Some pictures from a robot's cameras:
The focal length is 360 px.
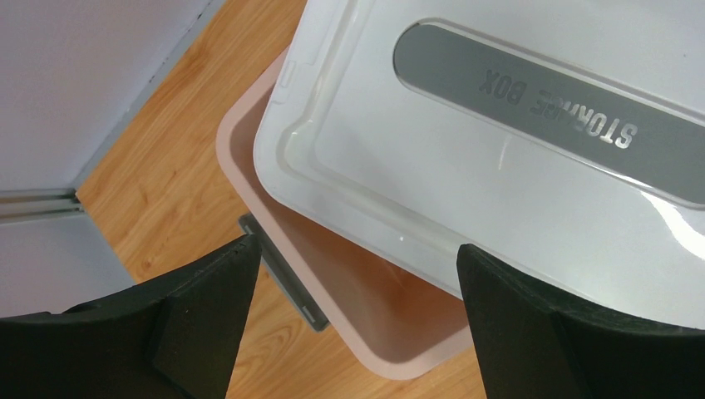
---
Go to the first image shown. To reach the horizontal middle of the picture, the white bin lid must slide left.
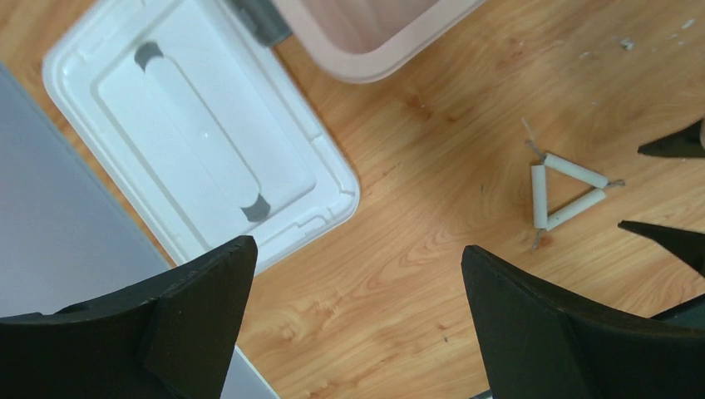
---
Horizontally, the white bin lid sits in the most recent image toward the left.
